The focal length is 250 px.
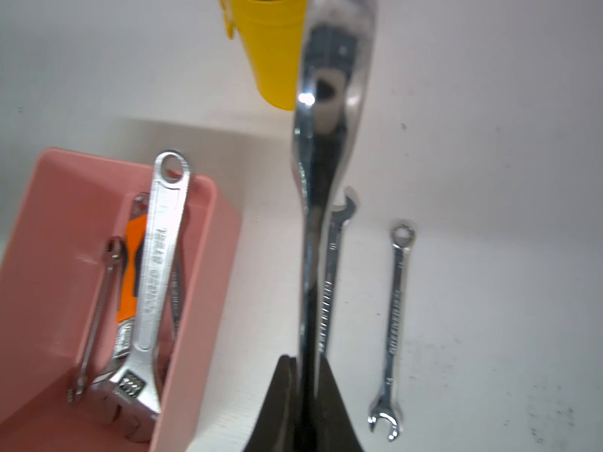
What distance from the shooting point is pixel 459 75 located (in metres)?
0.283

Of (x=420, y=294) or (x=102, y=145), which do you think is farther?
(x=102, y=145)

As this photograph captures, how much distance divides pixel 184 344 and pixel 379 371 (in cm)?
17.4

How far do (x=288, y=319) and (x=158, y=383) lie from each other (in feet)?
0.413

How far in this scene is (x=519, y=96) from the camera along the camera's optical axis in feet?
0.900

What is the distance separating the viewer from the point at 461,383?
0.768ft

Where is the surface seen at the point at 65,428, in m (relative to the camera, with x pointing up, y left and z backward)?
(-0.164, 0.205, -0.215)

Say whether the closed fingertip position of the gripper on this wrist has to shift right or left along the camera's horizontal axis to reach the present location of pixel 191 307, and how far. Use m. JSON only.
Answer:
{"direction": "left", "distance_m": 0.078}

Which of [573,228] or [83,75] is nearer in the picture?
[573,228]

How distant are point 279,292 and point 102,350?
189 mm

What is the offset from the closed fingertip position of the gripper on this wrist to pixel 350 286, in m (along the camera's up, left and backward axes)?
(-0.006, -0.050, -0.158)

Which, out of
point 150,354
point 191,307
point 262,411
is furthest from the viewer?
point 150,354

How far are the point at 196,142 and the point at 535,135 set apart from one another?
1.189 ft

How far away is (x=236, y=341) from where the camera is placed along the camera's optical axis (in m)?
0.249

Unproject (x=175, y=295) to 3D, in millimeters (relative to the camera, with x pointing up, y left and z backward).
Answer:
(-66, 129, -255)

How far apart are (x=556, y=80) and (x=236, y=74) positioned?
35.0 centimetres

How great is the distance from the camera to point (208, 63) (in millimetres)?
307

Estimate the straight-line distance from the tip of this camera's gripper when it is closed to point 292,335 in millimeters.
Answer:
160

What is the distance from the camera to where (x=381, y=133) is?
278 mm

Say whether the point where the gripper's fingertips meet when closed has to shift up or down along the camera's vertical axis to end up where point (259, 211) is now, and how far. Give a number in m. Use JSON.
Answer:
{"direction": "up", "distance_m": 0.065}

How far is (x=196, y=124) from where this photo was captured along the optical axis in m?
0.293

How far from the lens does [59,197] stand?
0.724ft

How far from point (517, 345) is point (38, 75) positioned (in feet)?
2.025

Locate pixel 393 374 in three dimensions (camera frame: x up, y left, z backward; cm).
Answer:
(-12.8, -8.5, -23.8)

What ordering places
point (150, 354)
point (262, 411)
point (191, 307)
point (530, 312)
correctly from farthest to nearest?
point (530, 312) → point (150, 354) → point (191, 307) → point (262, 411)

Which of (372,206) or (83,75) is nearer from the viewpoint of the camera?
(372,206)

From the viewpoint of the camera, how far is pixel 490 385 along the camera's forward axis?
0.763 feet
